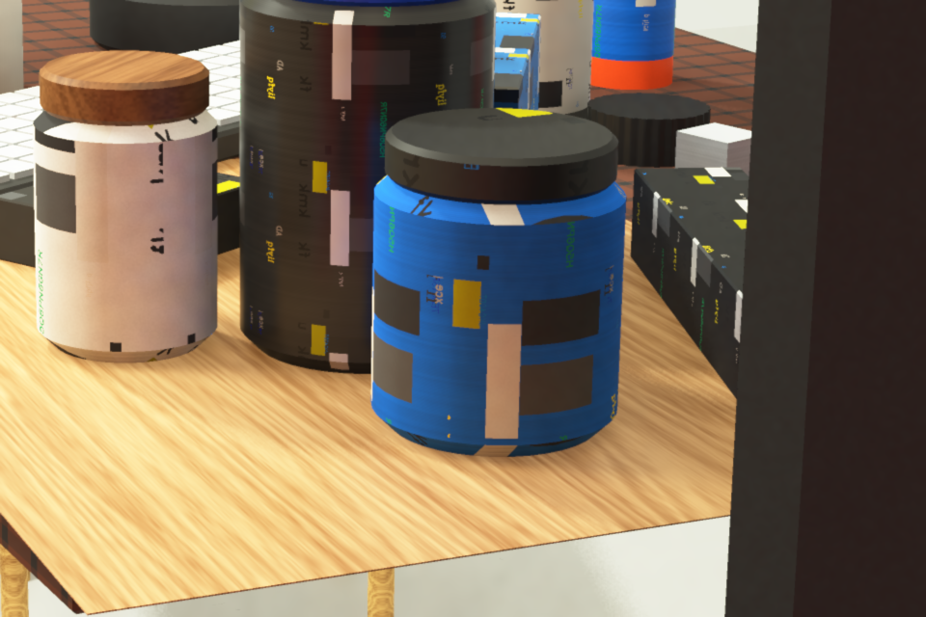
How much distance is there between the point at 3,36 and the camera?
134.5cm

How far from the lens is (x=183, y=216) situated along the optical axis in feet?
3.13

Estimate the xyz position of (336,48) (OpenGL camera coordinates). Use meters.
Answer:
(-0.042, 0.087, -0.921)

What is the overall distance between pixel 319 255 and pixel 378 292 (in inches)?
2.41

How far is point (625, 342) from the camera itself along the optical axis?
3.288 ft

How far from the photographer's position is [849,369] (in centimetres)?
46.9

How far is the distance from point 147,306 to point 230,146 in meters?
0.31

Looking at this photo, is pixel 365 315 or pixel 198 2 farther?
pixel 198 2

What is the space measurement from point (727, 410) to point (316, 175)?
0.16 m

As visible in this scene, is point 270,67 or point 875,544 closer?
point 875,544

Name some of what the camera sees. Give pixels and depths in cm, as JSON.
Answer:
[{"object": "cap", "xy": [647, 124], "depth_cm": 125.7}]

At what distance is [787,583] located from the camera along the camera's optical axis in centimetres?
47.8

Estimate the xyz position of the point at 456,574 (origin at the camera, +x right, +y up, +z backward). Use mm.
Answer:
(-7, -317, -3286)

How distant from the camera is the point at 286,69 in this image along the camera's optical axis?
931 millimetres

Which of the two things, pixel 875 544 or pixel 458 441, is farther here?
pixel 458 441

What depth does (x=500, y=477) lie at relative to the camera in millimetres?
863

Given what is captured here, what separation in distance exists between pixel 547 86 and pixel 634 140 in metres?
0.05

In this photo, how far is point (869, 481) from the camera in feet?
1.57
